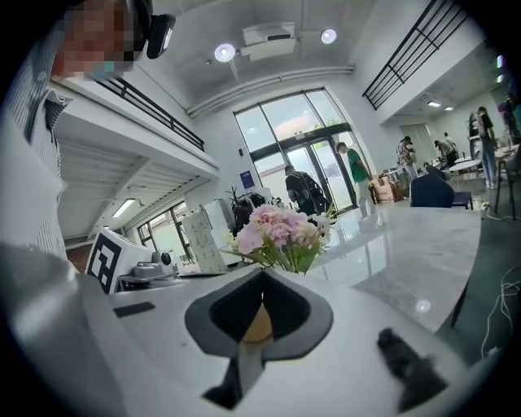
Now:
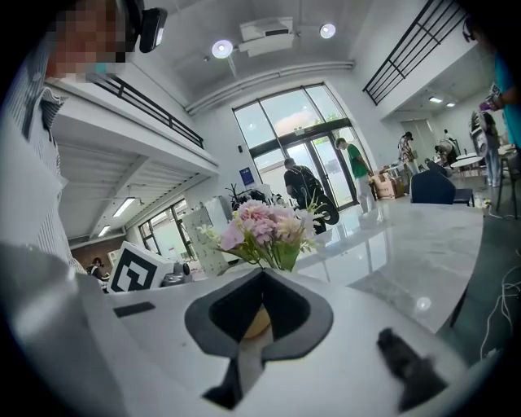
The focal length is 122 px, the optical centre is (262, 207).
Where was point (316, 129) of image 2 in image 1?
[316, 134]
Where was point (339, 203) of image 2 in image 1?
[339, 207]
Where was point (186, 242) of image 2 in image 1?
[185, 244]
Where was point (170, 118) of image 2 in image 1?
[172, 120]
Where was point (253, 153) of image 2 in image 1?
[254, 157]
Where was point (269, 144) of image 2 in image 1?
[270, 148]
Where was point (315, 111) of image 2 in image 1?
[315, 116]
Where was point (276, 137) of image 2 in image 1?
[276, 141]
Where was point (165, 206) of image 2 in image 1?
[165, 208]
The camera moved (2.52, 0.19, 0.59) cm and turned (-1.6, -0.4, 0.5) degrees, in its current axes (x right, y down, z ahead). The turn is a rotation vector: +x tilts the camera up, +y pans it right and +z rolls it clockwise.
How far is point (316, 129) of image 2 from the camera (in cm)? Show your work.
In image 1: (316, 134)
Lens distortion: too large to triangulate
Depth ≈ 330.6 cm
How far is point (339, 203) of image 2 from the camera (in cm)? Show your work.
In image 1: (339, 207)
Lens distortion: too large to triangulate
Depth ≈ 343.6 cm
